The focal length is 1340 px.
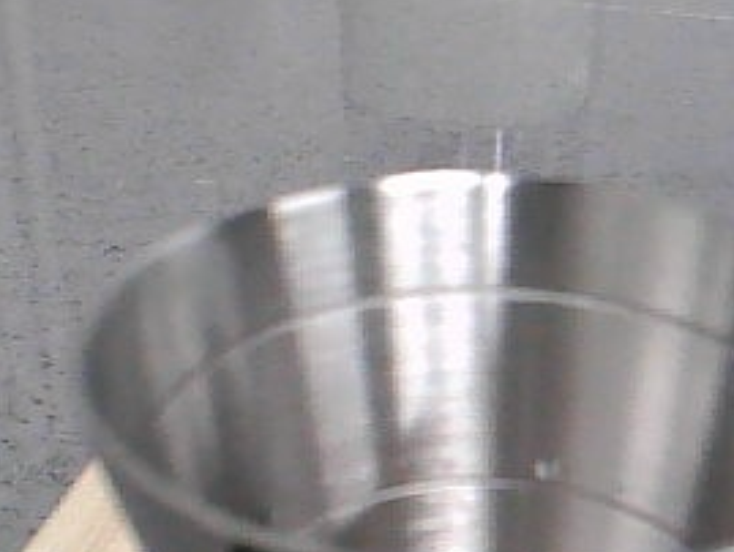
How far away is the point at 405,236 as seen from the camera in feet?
0.322

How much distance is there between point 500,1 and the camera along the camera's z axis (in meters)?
0.738

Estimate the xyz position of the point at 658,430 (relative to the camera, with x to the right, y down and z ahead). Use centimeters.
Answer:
(2.0, 1.1, 9.2)

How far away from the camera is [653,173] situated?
540 millimetres

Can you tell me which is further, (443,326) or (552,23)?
(552,23)

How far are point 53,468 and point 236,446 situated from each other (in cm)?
28.2

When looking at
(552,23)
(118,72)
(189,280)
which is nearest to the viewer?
(189,280)

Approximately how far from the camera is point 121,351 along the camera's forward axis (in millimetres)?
80

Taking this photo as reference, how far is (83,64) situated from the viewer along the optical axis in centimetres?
63.5

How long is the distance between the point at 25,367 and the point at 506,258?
32.8 cm

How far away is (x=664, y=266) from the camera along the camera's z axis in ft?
0.295

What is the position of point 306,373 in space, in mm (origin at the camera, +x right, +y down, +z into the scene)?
(-4, 7, 96)

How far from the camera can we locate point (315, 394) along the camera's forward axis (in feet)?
0.317

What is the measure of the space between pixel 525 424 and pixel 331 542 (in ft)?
0.054

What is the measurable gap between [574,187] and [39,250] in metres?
0.399

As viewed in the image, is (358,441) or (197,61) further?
(197,61)

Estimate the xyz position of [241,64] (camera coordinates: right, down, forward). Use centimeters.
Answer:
(-5.9, -10.0, 64.2)

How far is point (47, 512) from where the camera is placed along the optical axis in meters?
0.344

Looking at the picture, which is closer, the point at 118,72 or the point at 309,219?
the point at 309,219

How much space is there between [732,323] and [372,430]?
0.091 feet

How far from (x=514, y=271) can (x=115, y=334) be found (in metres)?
0.030

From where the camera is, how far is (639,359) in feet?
0.302

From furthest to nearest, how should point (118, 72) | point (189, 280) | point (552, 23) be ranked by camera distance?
point (552, 23) > point (118, 72) > point (189, 280)
